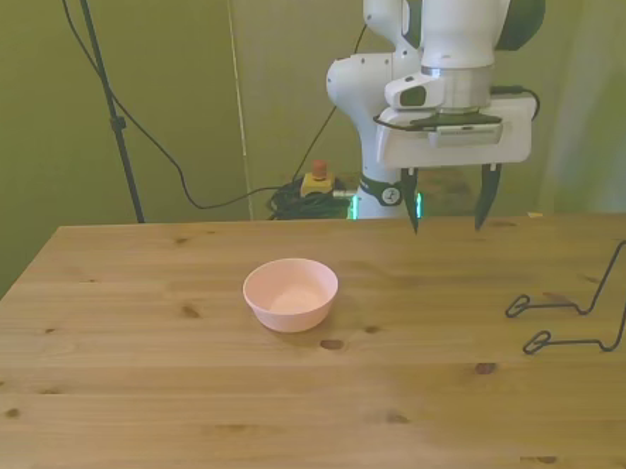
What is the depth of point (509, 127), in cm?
69.3
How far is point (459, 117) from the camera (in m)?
0.673
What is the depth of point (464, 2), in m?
0.607
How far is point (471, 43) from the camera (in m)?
0.628
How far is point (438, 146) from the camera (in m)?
0.703
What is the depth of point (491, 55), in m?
0.644
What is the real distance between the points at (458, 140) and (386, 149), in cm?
9.0
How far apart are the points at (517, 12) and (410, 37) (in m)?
0.135
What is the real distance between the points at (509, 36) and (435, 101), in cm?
15.0
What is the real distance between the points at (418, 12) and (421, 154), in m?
0.169
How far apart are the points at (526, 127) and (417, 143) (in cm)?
13.3
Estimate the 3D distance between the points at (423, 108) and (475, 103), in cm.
6.0
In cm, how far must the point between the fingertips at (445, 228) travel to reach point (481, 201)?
6.0
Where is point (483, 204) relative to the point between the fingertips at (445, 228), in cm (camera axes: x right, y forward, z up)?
4.3, -2.9, 3.0
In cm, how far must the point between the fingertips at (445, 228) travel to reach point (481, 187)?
7.3
